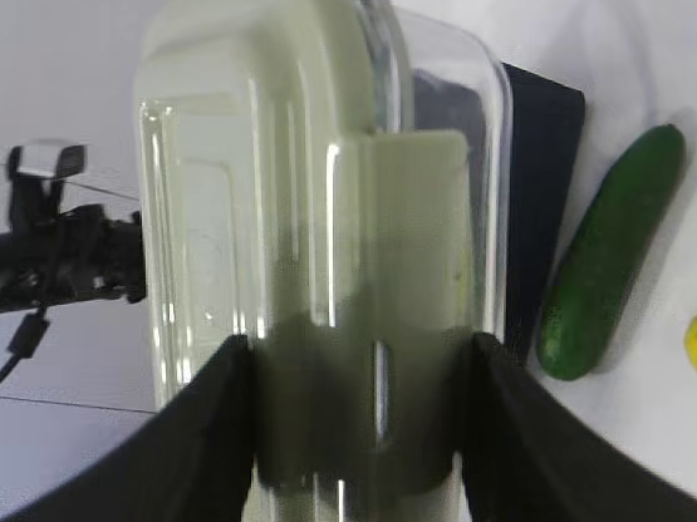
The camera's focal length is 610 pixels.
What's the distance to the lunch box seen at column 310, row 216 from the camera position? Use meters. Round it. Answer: 0.09 m.
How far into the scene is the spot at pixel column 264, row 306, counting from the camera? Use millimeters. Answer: Approximately 102 mm.
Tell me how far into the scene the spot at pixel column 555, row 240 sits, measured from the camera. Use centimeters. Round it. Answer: 42 cm or so.
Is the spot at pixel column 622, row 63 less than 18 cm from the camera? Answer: No
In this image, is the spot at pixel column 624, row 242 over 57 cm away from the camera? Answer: No
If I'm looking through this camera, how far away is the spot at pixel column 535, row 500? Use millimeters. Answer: Around 73 mm.
